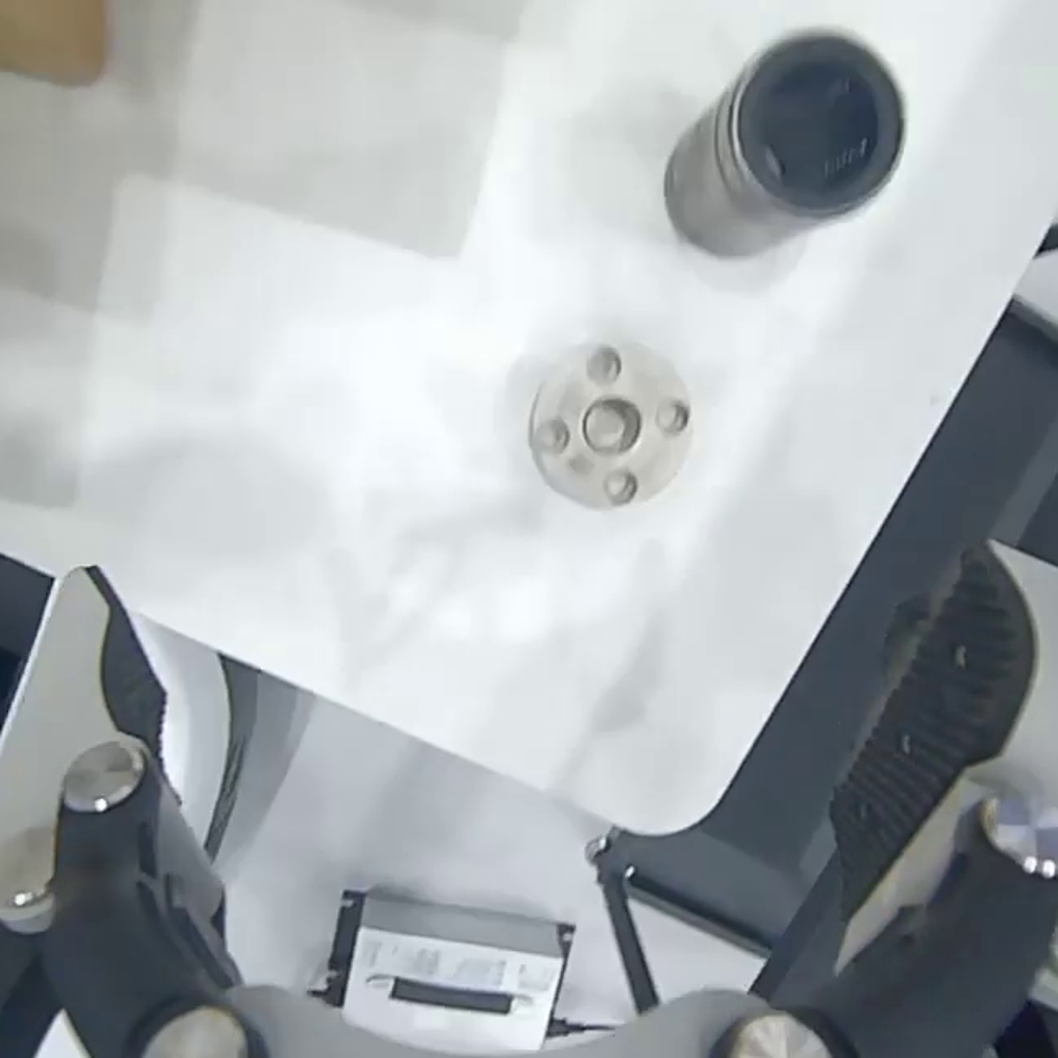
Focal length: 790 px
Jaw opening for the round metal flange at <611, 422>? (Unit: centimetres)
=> 5.8
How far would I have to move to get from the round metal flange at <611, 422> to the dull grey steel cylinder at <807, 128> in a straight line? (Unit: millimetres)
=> 110
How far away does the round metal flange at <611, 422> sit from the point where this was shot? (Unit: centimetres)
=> 27.8
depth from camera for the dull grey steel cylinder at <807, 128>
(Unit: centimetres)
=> 22.9
